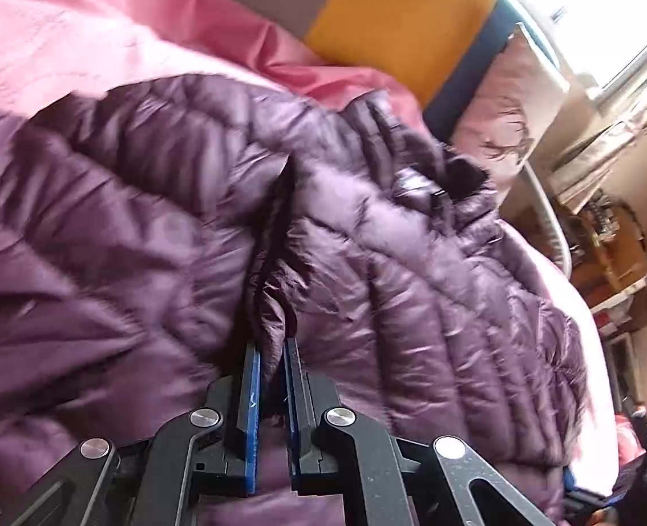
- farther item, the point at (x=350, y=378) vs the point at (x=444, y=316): point at (x=444, y=316)
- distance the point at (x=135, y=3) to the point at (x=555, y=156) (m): 1.76
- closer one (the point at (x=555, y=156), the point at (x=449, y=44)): point at (x=449, y=44)
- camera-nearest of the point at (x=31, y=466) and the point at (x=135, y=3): point at (x=31, y=466)
